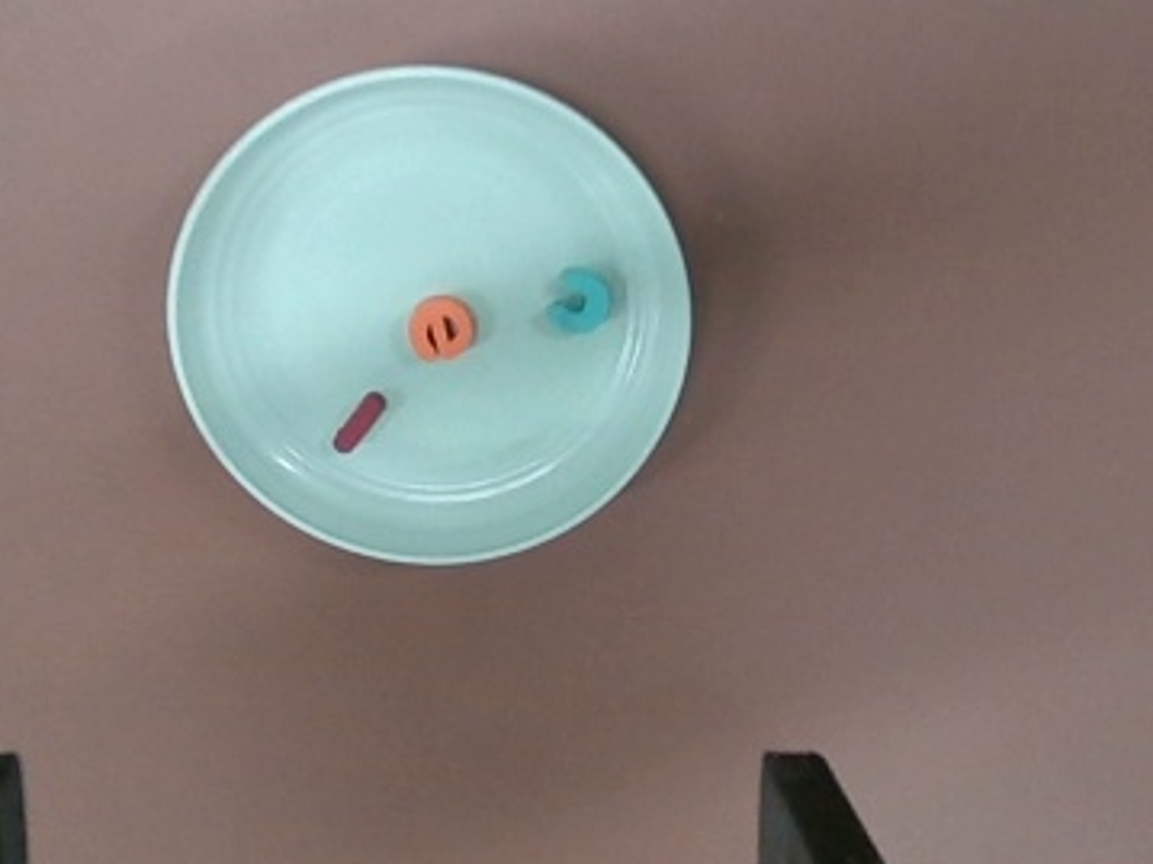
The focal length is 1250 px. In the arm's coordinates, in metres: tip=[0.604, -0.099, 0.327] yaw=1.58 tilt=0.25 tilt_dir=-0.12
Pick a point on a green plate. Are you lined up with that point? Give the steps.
Green plate: pixel (406, 184)
Where the gripper would land: (473, 188)
Offset right in the image ~ -0.026 m
Offset up in the image ~ 0.002 m
Image right, in the arm's axes = (cos(yaw), sin(yaw)) = (cos(1.58), sin(1.58)) = (-0.009, 1.000)
Image up, in the arm's axes = (-sin(yaw), cos(yaw)) = (-1.000, -0.009)
Move = offset right * image right + offset up * image up = -0.026 * (-0.009, 1.000) + 0.002 * (-1.000, -0.009) = (-0.002, -0.026) m
Target = tip + move = (0.604, -0.099) + (-0.002, -0.026) = (0.602, -0.125) m
Distance to move = sqrt((-0.002)**2 + (-0.026)**2) = 0.026 m
Lined up (within 0.02 m)? 0.026 >= 0.02, so no
